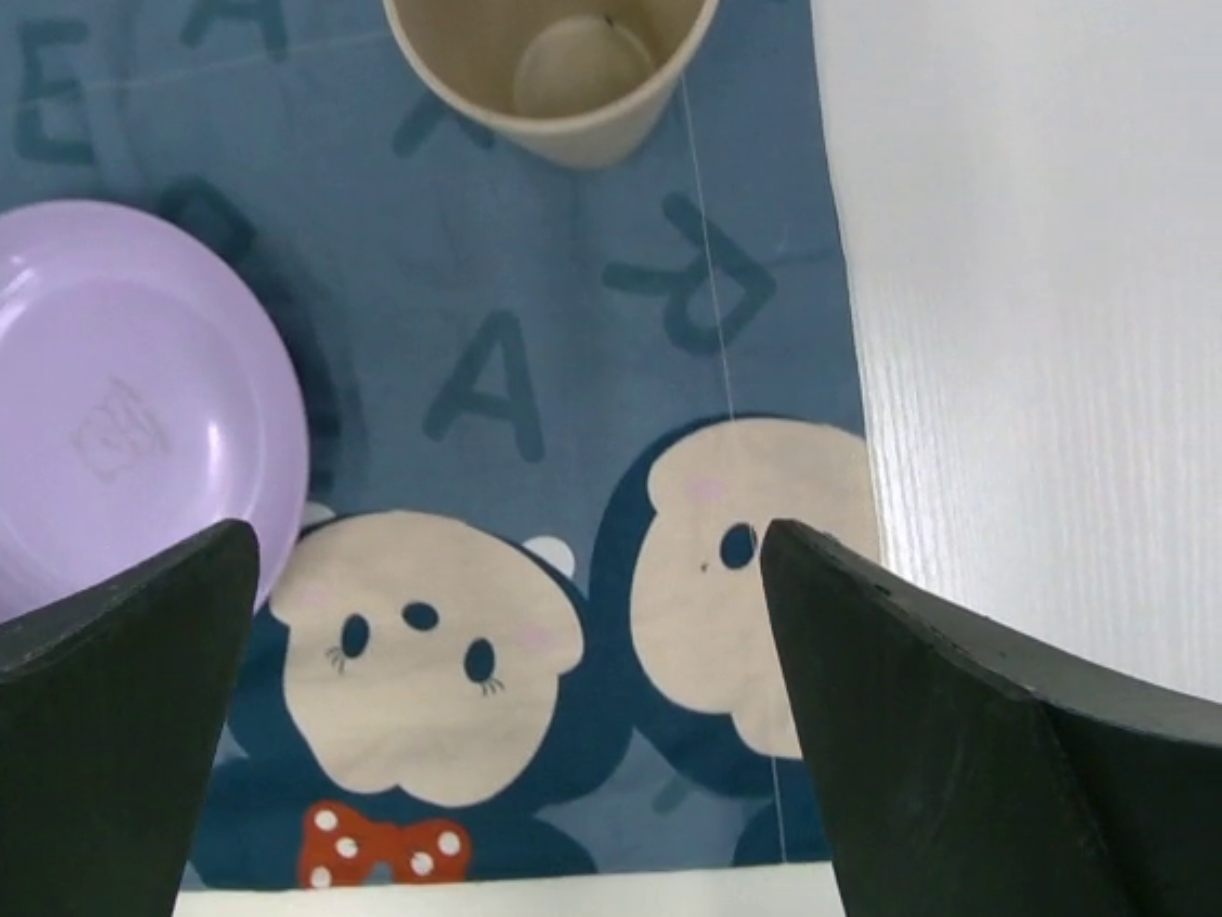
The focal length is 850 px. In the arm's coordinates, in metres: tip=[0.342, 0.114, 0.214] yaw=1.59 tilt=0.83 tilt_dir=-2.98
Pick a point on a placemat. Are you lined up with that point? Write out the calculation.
Placemat: at (575, 378)
Going straight down, the gripper lands at: (588, 443)
Offset right in the picture: about -0.005 m
Offset up in the picture: about 0.027 m
Picture right, in the arm's axes = (cos(yaw), sin(yaw)) = (cos(1.59), sin(1.59)) = (-0.019, 1.000)
Picture up, in the arm's axes = (-sin(yaw), cos(yaw)) = (-1.000, -0.019)
Move = offset right * picture right + offset up * picture up = -0.005 * (-0.019, 1.000) + 0.027 * (-1.000, -0.019) = (-0.027, -0.006) m
Goal = tip + move = (0.342, 0.114) + (-0.027, -0.006) = (0.315, 0.108) m
Length of the move = sqrt((-0.027)^2 + (-0.006)^2) = 0.028 m
Lined up (within 0.02 m)? 0.028 >= 0.02, so no
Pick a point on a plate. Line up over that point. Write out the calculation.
Plate: at (87, 397)
Going straight down, the gripper lands at: (588, 443)
Offset right in the picture: about -0.220 m
Offset up in the picture: about 0.017 m
Picture right, in the arm's axes = (cos(yaw), sin(yaw)) = (cos(1.59), sin(1.59)) = (-0.019, 1.000)
Picture up, in the arm's axes = (-sin(yaw), cos(yaw)) = (-1.000, -0.019)
Move = offset right * picture right + offset up * picture up = -0.220 * (-0.019, 1.000) + 0.017 * (-1.000, -0.019) = (-0.013, -0.220) m
Goal = tip + move = (0.342, 0.114) + (-0.013, -0.220) = (0.329, -0.106) m
Length of the move = sqrt((-0.013)^2 + (-0.220)^2) = 0.220 m
Already lined up (within 0.02 m)? 0.220 >= 0.02, so no
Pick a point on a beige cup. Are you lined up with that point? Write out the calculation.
Beige cup: at (551, 9)
Going straight down, the gripper lands at: (588, 443)
Offset right in the picture: about -0.015 m
Offset up in the picture: about 0.168 m
Picture right, in the arm's axes = (cos(yaw), sin(yaw)) = (cos(1.59), sin(1.59)) = (-0.019, 1.000)
Picture up, in the arm's axes = (-sin(yaw), cos(yaw)) = (-1.000, -0.019)
Move = offset right * picture right + offset up * picture up = -0.015 * (-0.019, 1.000) + 0.168 * (-1.000, -0.019) = (-0.168, -0.018) m
Goal = tip + move = (0.342, 0.114) + (-0.168, -0.018) = (0.174, 0.096) m
Length of the move = sqrt((-0.168)^2 + (-0.018)^2) = 0.169 m
Lined up (within 0.02 m)? 0.169 >= 0.02, so no
